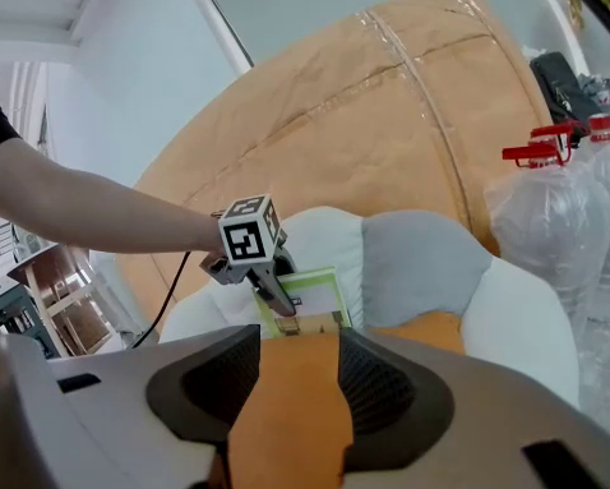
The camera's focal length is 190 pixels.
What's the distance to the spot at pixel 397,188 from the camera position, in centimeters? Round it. About 46cm
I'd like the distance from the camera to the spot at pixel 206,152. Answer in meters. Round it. About 0.55m
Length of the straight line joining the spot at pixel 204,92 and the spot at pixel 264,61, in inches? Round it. About 11in
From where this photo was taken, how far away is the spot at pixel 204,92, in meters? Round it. About 0.54m
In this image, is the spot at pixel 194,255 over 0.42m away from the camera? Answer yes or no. Yes
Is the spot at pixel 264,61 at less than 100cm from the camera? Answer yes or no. Yes
